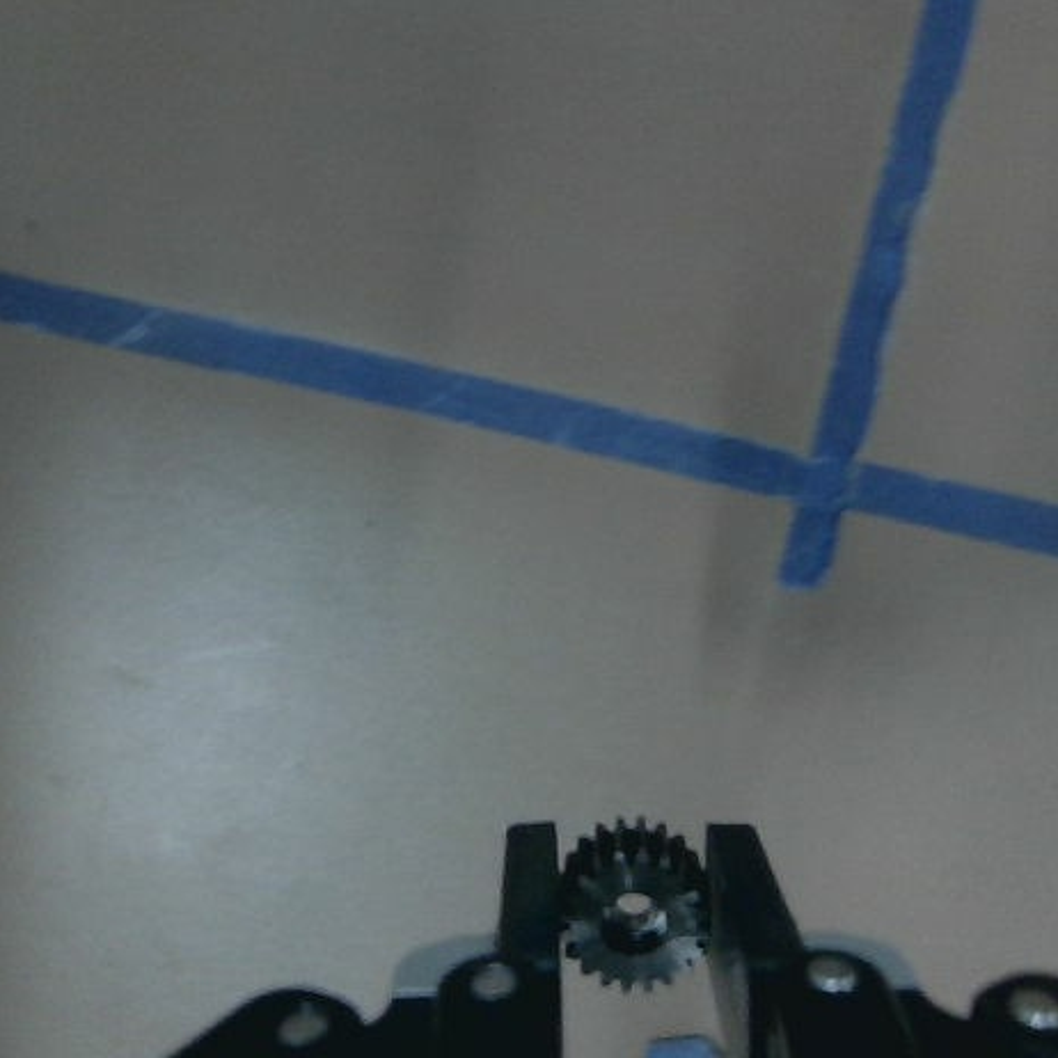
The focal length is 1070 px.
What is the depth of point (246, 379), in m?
0.21
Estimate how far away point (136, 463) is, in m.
0.21
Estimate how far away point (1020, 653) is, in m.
0.21
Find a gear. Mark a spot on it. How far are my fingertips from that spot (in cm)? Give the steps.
Where the fingertips would meet: at (630, 892), depth ~ 16.0 cm
Gear: at (630, 875), depth ~ 15.0 cm
Ahead = object depth - fingertip depth = 15.0 - 16.0 = -1.0 cm
Right of the fingertips ~ -0.1 cm
Down from the fingertips ~ -0.6 cm
Total distance = sqrt(ahead**2 + right**2 + down**2) = sqrt((-1.0)**2 + (-0.1)**2 + (-0.6)**2) = 1.2 cm
